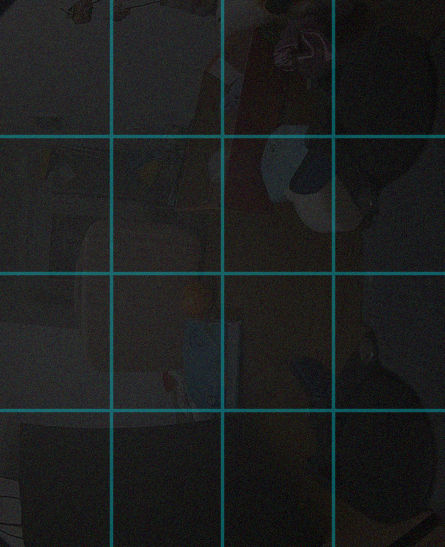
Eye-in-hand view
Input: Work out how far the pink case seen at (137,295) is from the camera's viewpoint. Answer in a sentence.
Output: By my estimate, the pink case seen at (137,295) is 45.9 cm from the camera.
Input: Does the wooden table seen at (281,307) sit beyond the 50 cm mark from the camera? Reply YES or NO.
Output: NO.
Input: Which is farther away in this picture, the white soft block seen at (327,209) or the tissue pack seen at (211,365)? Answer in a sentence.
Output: Comparing the tissue pack seen at (211,365) and the white soft block seen at (327,209), the more distant object is the tissue pack.
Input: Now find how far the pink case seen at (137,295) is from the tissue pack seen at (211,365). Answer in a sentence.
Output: Measured point to point, the tissue pack seen at (211,365) and the pink case seen at (137,295) are 21.1 cm apart.
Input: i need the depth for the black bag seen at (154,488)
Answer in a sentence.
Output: The z-distance from the camera to the black bag seen at (154,488) is 21.0 cm.
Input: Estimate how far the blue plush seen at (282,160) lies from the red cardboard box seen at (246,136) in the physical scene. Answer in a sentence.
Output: The straight-line distance between the red cardboard box seen at (246,136) and the blue plush seen at (282,160) is 6.6 cm.
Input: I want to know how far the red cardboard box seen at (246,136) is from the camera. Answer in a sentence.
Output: The distance from the camera to the red cardboard box seen at (246,136) comes out to 27.0 cm.
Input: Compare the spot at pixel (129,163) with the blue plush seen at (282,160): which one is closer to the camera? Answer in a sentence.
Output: Between the spot at pixel (129,163) and the blue plush seen at (282,160), the one closer to the camera is the blue plush seen at (282,160).
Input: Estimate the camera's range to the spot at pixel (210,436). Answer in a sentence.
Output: The spot at pixel (210,436) has a depth from the camera of 31.1 cm.
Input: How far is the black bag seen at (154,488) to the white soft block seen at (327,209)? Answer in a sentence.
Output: Measured point to point, the black bag seen at (154,488) and the white soft block seen at (327,209) are 33.5 cm apart.
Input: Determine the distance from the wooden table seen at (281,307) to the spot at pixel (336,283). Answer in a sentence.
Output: Measured in 3D, the distance from the wooden table seen at (281,307) to the spot at pixel (336,283) is 8.4 cm.
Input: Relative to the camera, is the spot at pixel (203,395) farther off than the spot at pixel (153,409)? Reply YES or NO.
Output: NO.
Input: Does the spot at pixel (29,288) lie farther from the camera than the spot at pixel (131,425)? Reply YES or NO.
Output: YES.
